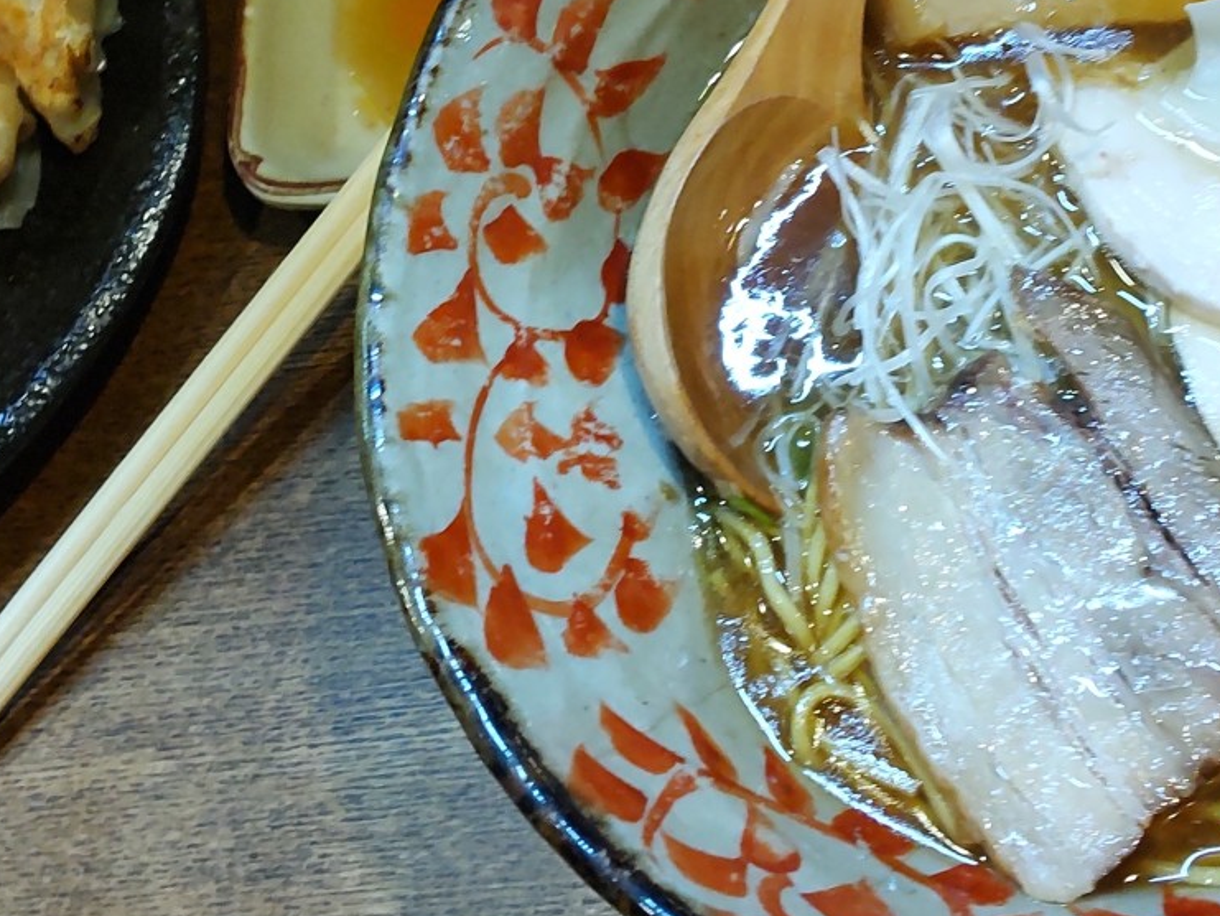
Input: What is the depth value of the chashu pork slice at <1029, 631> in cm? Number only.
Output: 36.1
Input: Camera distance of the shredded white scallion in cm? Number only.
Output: 39.7
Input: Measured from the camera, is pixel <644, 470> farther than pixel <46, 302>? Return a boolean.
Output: false
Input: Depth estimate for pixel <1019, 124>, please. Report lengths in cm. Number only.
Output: 40.2
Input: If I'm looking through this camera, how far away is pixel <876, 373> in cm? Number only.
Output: 38.8
